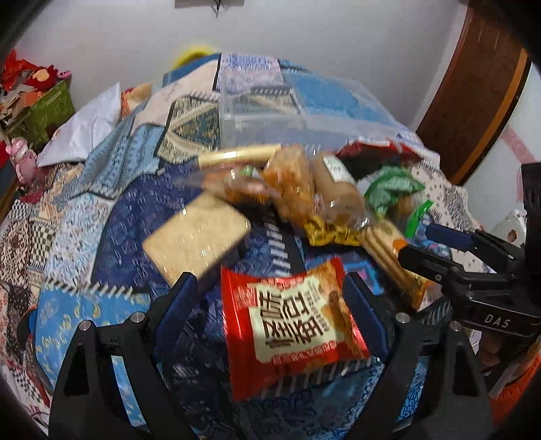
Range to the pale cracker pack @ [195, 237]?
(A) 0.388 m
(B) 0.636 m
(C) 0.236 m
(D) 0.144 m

D

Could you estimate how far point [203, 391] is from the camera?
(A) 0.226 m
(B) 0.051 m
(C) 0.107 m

C

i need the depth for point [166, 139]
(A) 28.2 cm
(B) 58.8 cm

A

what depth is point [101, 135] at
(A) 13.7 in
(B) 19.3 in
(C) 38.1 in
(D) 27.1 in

B

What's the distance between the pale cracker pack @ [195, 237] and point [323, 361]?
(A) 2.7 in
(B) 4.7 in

B

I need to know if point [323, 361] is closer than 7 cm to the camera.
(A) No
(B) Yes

A

